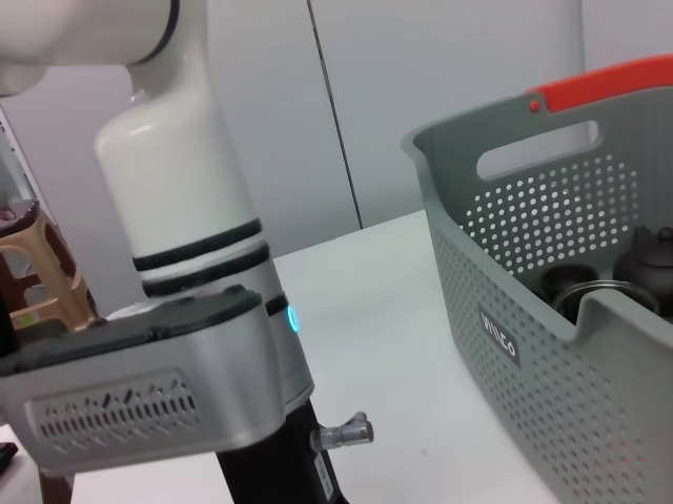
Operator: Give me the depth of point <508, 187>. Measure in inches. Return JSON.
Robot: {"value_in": 22.2}
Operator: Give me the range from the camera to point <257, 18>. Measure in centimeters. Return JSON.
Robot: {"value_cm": 77.3}
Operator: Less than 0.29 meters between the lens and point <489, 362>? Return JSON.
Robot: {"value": false}
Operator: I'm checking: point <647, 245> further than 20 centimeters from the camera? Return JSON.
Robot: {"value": true}
